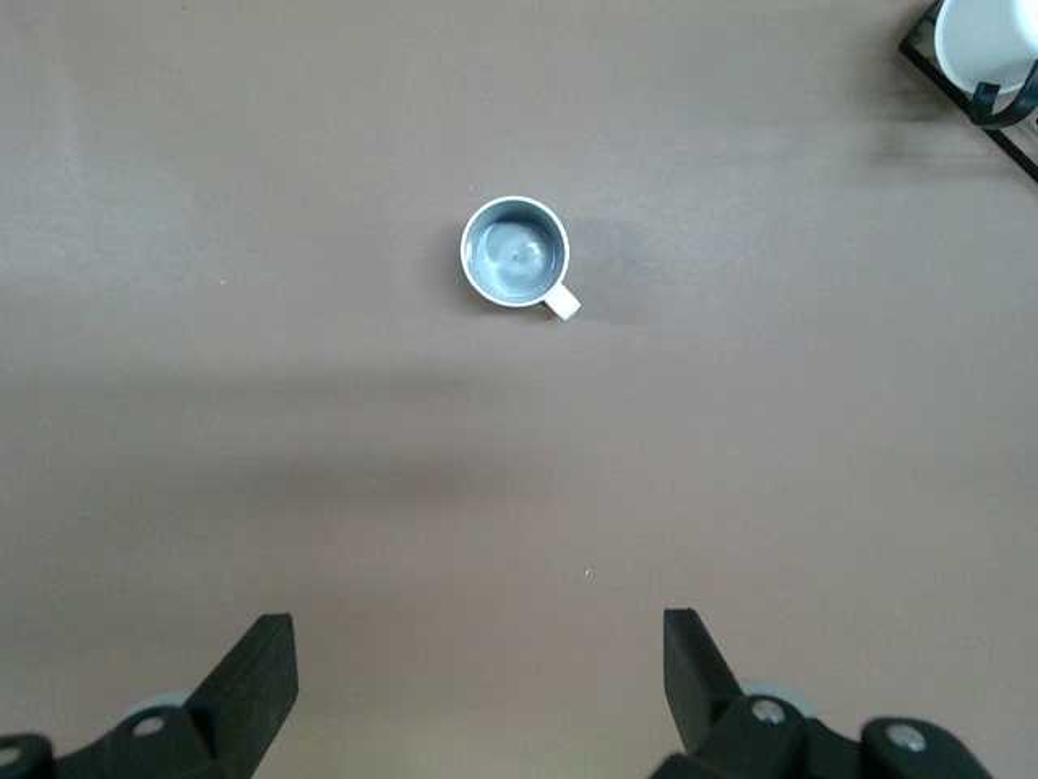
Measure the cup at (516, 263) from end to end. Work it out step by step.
Actual span ≈ 9.5 cm
Edges: (505, 197), (524, 305)
Span in the image = √((524 - 505)² + (305 - 197)²) = 110 px
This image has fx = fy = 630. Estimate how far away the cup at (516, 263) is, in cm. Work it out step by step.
Distance = focal length · actual span / span in the image = 630 · 9.5 / 110 = 54.4 cm
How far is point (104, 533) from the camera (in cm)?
61.1
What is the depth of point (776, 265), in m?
0.56
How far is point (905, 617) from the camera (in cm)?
62.2
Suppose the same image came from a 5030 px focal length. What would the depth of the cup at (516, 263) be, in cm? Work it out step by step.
Distance = focal length · actual span / span in the image = 5030 · 9.5 / 110 = 434.4 cm
